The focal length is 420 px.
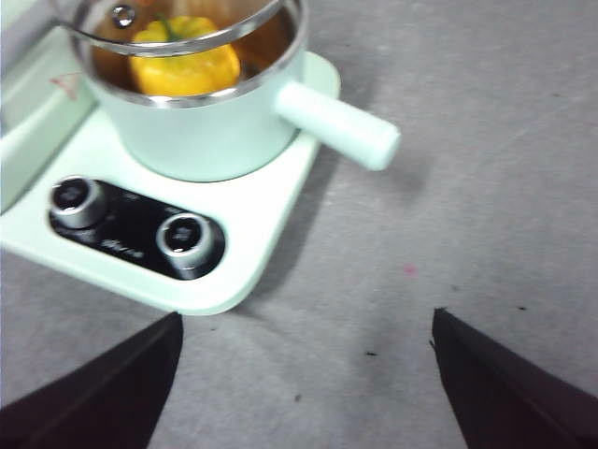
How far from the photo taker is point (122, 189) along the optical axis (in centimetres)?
31.4

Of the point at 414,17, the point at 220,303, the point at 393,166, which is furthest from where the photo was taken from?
the point at 414,17

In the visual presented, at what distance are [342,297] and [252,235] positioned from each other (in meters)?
0.092

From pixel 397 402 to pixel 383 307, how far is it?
69mm

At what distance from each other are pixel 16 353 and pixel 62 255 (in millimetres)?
91

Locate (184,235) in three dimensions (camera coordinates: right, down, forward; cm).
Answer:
(-8.0, 0.8, 27.6)

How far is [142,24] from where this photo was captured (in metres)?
0.331

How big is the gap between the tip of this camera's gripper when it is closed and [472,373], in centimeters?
4.6

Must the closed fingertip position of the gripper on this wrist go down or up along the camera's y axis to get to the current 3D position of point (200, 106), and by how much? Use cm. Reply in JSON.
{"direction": "up", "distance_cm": 9.9}

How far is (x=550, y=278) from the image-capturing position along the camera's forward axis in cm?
34.5

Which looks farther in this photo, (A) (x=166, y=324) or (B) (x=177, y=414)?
(B) (x=177, y=414)

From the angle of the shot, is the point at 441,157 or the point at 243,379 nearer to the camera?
the point at 243,379

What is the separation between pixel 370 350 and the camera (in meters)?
0.317

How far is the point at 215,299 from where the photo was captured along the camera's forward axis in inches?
10.84

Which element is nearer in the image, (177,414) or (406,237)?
(177,414)

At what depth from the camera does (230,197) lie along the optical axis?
31.4 centimetres

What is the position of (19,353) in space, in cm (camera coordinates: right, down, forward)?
(-21.2, 9.6, 31.2)

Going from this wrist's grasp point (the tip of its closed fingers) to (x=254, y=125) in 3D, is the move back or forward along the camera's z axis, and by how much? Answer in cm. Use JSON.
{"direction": "forward", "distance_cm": 16.1}

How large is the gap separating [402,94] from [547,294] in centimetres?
23.6

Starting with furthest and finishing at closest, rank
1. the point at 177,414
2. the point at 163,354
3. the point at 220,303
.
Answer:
1. the point at 177,414
2. the point at 220,303
3. the point at 163,354

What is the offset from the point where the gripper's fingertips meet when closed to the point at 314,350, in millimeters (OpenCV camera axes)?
(5, 66, 194)

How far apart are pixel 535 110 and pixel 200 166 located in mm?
343

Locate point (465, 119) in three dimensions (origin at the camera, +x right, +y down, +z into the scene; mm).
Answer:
(160, -105, 426)

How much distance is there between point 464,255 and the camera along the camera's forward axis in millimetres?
355

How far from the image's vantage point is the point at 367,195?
1.255ft

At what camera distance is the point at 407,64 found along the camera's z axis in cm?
46.4

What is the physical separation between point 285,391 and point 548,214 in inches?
10.67
